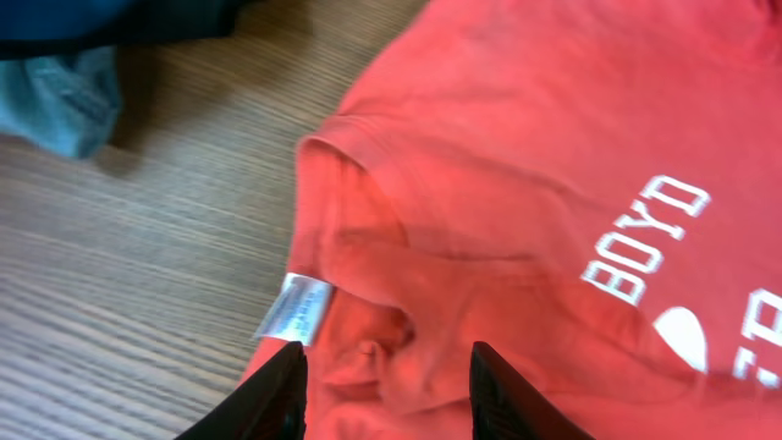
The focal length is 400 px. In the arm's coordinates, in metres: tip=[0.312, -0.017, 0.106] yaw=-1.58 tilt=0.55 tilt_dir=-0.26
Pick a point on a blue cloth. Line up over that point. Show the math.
Blue cloth: pixel (61, 98)
Where the gripper would land: (356, 304)
Gap right in the image ≈ -0.125 m
Gap up in the image ≈ 0.088 m
Image right, in the arm's axes = (cos(yaw), sin(yaw)) = (cos(-1.58), sin(-1.58)) = (-0.009, -1.000)
Image up, in the arm's axes = (-sin(yaw), cos(yaw)) = (1.000, -0.009)
Move = gap right × image right + gap up × image up = -0.125 × (-0.009, -1.000) + 0.088 × (1.000, -0.009) = (0.089, 0.124) m
New position = tip + move = (0.312, -0.017) + (0.089, 0.124) = (0.401, 0.107) m
Length of the move = √(0.089² + 0.124²) = 0.153 m
Lined up before the move (within 0.02 m)? 0.153 ≥ 0.02, so no
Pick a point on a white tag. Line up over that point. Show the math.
White tag: pixel (291, 322)
Where the gripper would land: (356, 304)
Gap right in the image ≈ -0.032 m
Gap up in the image ≈ -0.008 m
Image right, in the arm's axes = (cos(yaw), sin(yaw)) = (cos(-1.58), sin(-1.58)) = (-0.009, -1.000)
Image up, in the arm's axes = (-sin(yaw), cos(yaw)) = (1.000, -0.009)
Move = gap right × image right + gap up × image up = -0.032 × (-0.009, -1.000) + (-0.008) × (1.000, -0.009) = (-0.008, 0.032) m
New position = tip + move = (0.312, -0.017) + (-0.008, 0.032) = (0.304, 0.015) m
Length of the move = √((-0.008)² + 0.032²) = 0.033 m
Lined up before the move (within 0.02 m)? 0.033 ≥ 0.02, so no
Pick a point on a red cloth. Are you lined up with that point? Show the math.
Red cloth: pixel (550, 120)
Where the gripper would land: (356, 304)
Gap right in the image ≈ 0.108 m
Gap up in the image ≈ 0.101 m
Image right, in the arm's axes = (cos(yaw), sin(yaw)) = (cos(-1.58), sin(-1.58)) = (-0.009, -1.000)
Image up, in the arm's axes = (-sin(yaw), cos(yaw)) = (1.000, -0.009)
Move = gap right × image right + gap up × image up = 0.108 × (-0.009, -1.000) + 0.101 × (1.000, -0.009) = (0.100, -0.109) m
New position = tip + move = (0.312, -0.017) + (0.100, -0.109) = (0.412, -0.126) m
Length of the move = √(0.100² + (-0.109)²) = 0.148 m
Lined up (within 0.02 m)? 0.148 ≥ 0.02, so no
